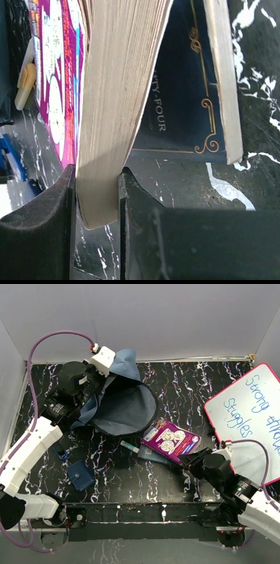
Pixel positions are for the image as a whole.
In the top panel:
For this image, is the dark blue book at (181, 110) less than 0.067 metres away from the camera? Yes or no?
No

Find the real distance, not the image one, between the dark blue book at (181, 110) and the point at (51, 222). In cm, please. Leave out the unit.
11.8

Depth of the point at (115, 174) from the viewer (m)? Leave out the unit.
0.126

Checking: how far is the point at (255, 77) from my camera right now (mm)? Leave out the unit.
147

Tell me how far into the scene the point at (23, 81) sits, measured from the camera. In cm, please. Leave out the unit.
38.8

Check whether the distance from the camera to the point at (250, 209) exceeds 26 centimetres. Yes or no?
No

